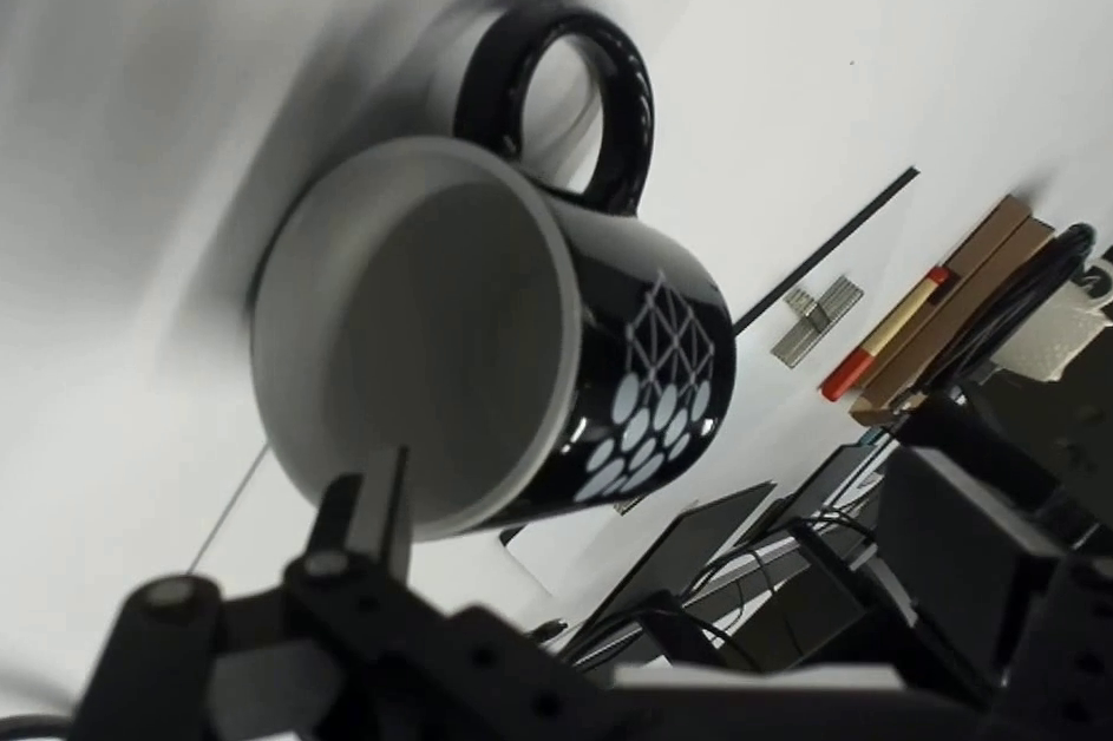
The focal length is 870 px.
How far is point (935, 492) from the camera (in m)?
0.143
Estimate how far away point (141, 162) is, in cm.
16.7
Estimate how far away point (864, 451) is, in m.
1.214
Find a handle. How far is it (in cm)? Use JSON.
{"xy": [536, 24], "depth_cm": 18.3}
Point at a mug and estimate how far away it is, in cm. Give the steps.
Pixel: (495, 330)
Edges: (258, 404), (689, 253)
Size in the image = sqrt((689 - 258)**2 + (404 - 253)**2) = 457 px
Real size ~ 10.9 cm
Distance = focal length * real size / size in the image = 870 * 10.9 / 457 = 20.8 cm
